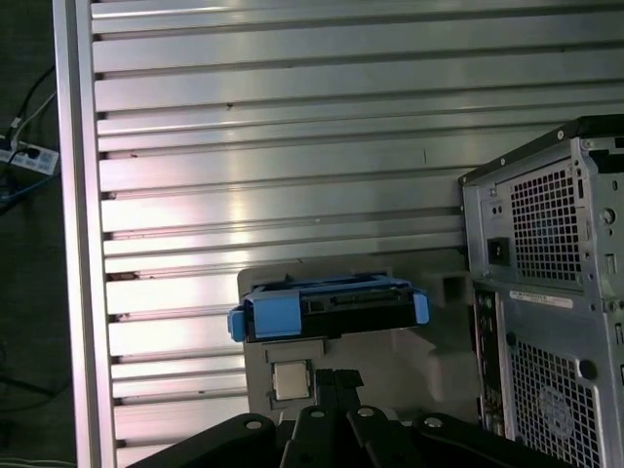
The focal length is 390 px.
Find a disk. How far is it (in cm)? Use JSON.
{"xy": [327, 310], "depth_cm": 22.3}
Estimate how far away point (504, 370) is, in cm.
31.7
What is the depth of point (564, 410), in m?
0.249
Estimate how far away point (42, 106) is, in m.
1.201
